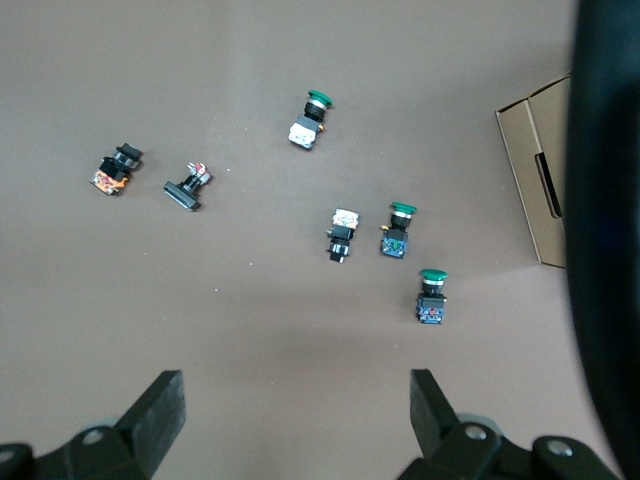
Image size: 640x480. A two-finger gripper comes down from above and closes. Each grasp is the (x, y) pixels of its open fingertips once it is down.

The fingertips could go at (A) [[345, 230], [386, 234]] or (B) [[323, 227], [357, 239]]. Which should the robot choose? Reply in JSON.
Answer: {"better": "B", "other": "finger_hits_object"}

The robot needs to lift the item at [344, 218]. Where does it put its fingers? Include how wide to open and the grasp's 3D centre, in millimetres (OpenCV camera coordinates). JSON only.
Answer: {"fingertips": [[322, 231], [357, 241]], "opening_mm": 54, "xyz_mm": [26, -8, 577]}

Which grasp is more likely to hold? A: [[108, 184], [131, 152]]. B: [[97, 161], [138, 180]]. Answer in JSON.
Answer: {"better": "B", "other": "too_narrow"}

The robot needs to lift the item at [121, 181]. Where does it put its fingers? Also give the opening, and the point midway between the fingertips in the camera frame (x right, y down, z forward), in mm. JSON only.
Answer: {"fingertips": [[98, 155], [138, 184]], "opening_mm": 72, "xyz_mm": [-301, -106, 568]}

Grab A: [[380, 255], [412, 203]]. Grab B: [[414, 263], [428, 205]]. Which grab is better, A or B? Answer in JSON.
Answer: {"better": "A", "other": "misses"}

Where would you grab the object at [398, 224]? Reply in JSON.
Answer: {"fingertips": [[379, 224], [414, 234]]}

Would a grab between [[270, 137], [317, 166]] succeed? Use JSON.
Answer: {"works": false, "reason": "slips"}

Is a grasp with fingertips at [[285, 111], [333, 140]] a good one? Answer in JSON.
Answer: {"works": true}

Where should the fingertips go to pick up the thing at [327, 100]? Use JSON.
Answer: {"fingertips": [[294, 113], [328, 130]]}

